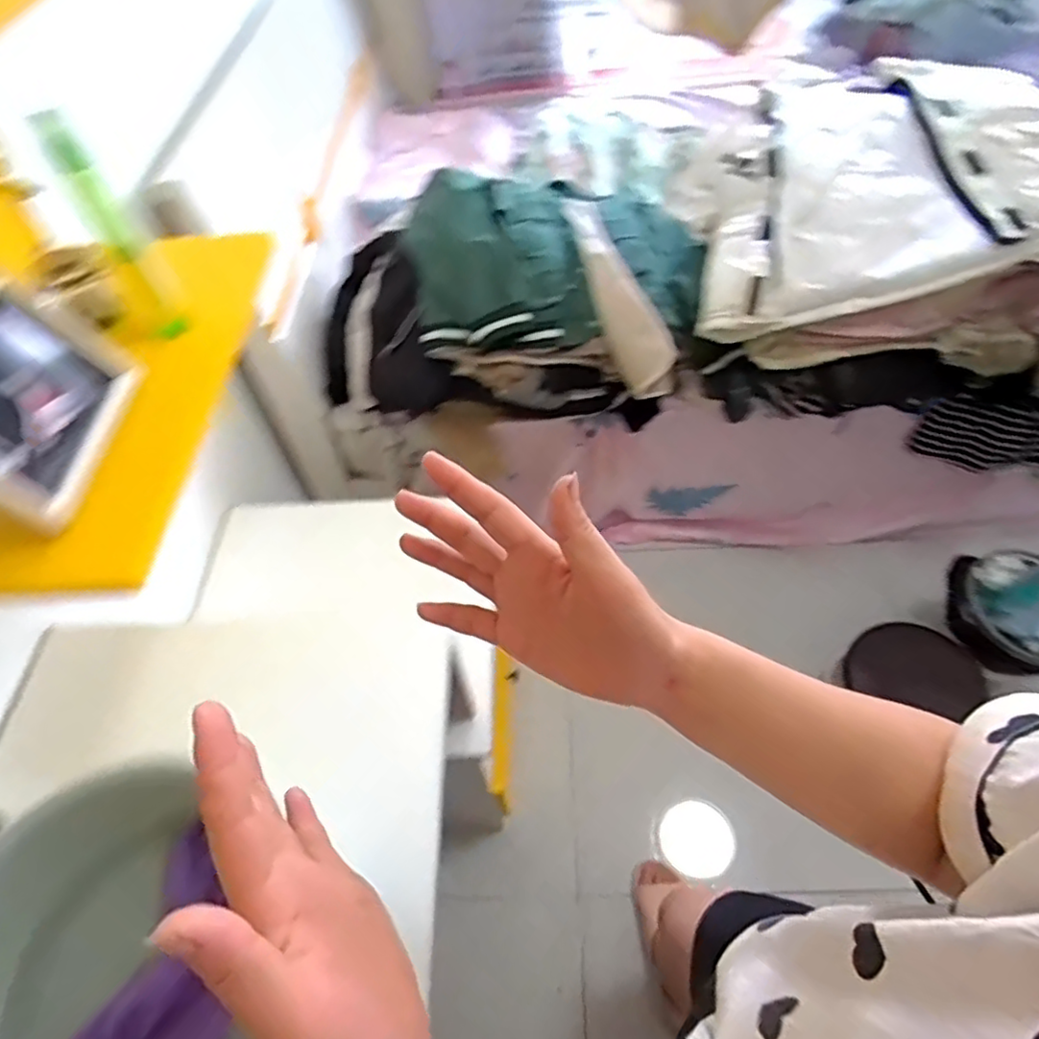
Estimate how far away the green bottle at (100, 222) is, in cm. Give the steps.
Endpoints: (43, 110), (177, 335)
Physical size ≈ 23.9 cm
Size in the image = sqrt((177 - 43)^2 + (335 - 110)^2) = 262 px
Focal length ≈ 640 px
Depth = focal length * physical size / size in the image = 640 * 23.9 / 262 = 58.4 cm
